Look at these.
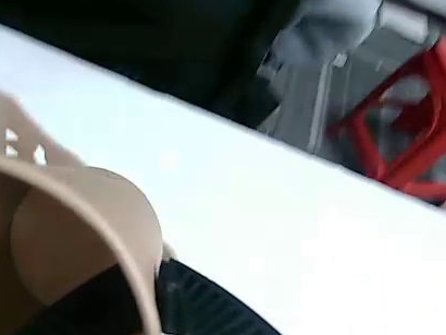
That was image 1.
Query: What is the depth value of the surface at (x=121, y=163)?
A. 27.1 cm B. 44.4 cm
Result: B
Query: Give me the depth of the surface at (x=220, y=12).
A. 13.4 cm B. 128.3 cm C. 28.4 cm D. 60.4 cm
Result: D
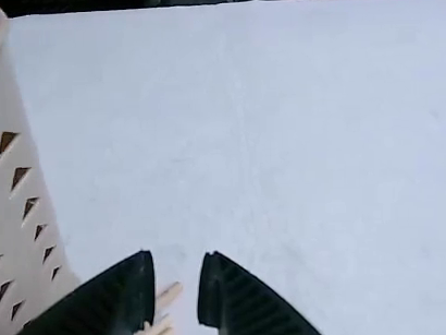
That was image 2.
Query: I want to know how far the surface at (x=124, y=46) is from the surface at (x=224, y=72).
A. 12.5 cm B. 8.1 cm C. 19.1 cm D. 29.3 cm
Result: B
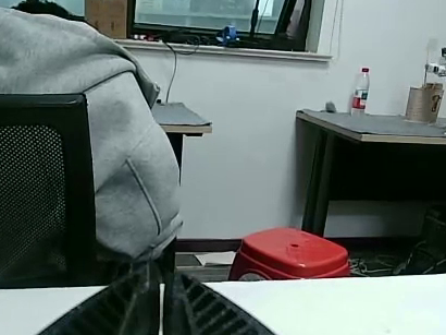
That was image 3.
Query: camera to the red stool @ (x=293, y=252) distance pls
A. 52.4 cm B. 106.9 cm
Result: B
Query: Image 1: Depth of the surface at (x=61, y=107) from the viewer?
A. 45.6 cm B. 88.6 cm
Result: A
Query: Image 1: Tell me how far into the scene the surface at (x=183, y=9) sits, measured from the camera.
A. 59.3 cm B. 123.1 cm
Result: A
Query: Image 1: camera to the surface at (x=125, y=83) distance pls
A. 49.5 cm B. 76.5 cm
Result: A
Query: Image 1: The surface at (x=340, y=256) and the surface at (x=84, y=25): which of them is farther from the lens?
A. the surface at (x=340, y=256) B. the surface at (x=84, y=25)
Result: B
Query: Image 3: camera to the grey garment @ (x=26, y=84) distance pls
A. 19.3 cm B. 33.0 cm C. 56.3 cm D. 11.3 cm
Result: C
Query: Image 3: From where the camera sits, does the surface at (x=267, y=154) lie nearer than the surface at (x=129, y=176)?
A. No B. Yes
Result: A
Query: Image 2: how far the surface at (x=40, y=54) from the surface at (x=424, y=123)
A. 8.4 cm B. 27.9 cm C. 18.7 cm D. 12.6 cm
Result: B
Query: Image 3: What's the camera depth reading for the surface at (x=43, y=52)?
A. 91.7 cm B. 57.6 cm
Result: B
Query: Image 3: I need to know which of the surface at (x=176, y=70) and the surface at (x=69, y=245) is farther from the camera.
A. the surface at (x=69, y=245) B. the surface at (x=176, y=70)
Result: B
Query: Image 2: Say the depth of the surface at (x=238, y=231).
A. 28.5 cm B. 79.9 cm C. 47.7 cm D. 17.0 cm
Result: A
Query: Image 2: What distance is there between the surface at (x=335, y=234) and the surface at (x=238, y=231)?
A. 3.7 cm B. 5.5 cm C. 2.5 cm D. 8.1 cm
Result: B
